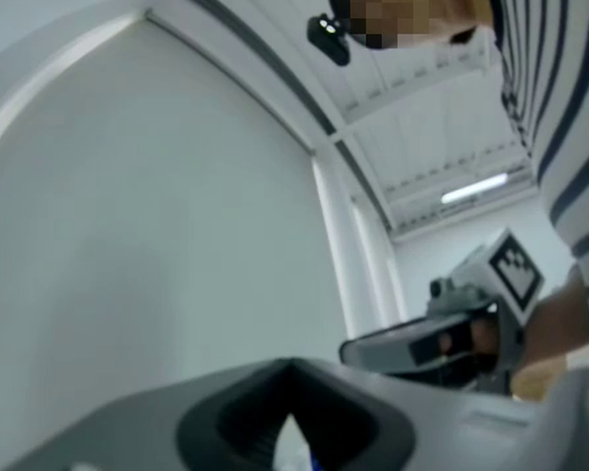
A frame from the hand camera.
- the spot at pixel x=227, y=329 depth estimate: 45.0 centimeters
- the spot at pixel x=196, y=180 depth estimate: 55.0 centimeters
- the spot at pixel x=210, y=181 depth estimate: 59.9 centimeters
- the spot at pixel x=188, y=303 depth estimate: 39.3 centimeters
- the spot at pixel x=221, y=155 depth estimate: 69.3 centimeters
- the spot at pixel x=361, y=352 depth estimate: 13.0 centimeters
